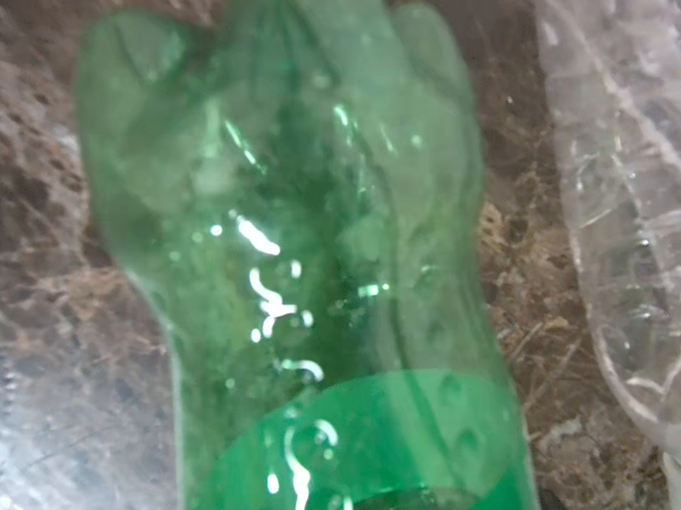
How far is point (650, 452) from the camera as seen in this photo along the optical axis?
0.378ft

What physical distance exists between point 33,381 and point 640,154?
141mm

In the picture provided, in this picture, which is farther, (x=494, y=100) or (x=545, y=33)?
(x=494, y=100)

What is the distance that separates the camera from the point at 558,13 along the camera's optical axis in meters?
0.08

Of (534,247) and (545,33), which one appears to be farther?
(534,247)

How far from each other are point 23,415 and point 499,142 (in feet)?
0.43

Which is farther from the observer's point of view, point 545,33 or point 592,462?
point 592,462

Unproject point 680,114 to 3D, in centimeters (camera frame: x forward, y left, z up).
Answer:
(7.5, -6.9, 2.7)

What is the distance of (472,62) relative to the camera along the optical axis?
110mm

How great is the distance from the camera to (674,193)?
7.7 centimetres

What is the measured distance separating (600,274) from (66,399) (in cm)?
12.5

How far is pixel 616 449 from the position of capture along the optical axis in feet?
0.37

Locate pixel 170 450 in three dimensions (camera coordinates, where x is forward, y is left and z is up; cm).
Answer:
(10.4, 4.1, -4.5)

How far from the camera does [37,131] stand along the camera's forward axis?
10.2 cm

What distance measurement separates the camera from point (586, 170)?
0.269 feet

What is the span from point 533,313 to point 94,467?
0.12m

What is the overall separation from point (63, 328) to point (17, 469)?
32mm

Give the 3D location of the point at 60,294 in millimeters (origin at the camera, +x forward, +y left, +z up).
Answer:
(102, 62, -9)

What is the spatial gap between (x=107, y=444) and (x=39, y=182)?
0.06 metres

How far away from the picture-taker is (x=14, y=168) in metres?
0.10

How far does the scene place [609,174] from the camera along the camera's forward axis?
3.16 inches
